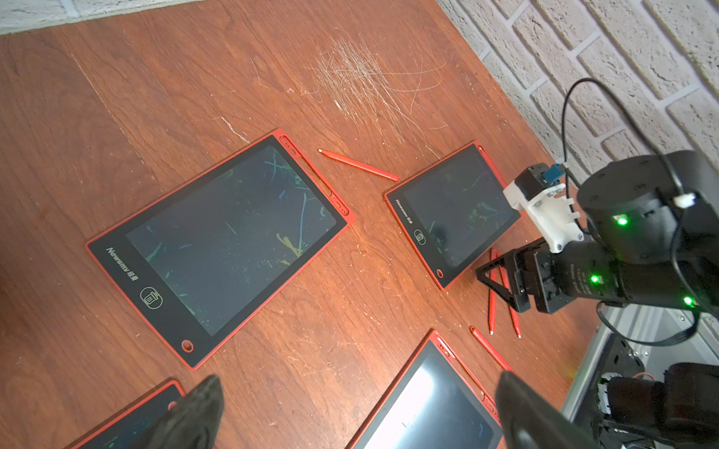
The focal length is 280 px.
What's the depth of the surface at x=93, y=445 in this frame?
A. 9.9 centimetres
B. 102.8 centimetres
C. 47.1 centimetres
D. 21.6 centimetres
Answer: D. 21.6 centimetres
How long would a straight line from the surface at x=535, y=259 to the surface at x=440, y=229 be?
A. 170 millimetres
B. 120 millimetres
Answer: B. 120 millimetres
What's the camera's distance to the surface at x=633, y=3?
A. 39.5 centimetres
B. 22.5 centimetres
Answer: A. 39.5 centimetres
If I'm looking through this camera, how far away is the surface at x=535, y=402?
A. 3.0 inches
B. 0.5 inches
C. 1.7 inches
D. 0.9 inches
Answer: A. 3.0 inches
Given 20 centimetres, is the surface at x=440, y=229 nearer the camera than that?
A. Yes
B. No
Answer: B. No
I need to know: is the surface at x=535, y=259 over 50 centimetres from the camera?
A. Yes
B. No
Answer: B. No
